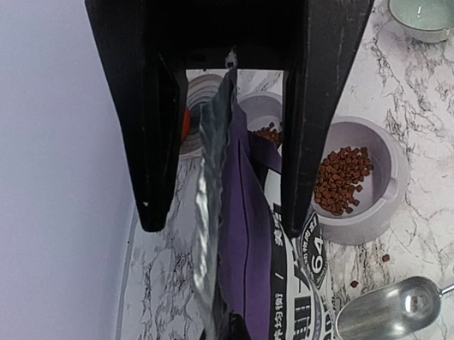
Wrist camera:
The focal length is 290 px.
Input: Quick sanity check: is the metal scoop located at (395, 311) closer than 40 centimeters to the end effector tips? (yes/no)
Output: yes
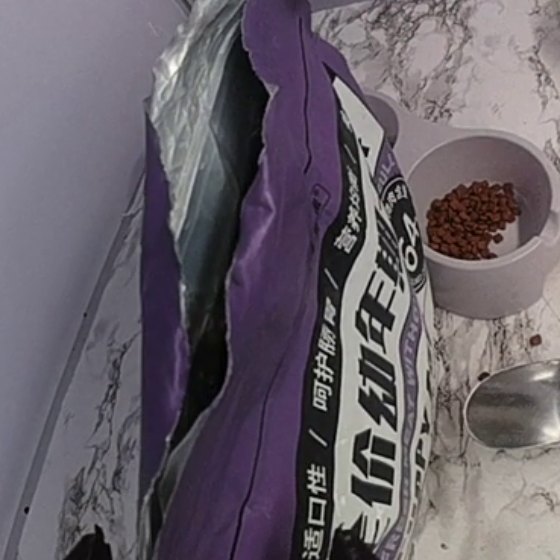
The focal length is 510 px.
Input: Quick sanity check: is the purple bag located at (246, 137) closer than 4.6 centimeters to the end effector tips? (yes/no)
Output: no
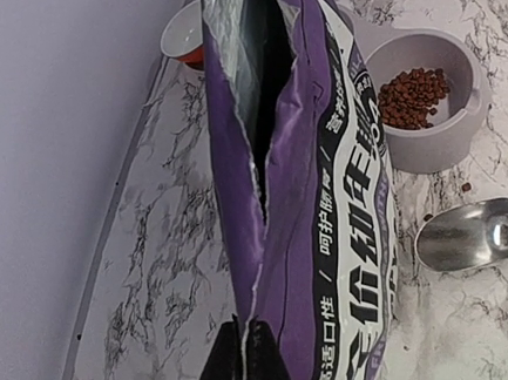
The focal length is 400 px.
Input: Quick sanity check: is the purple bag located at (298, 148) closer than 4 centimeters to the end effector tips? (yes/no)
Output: no
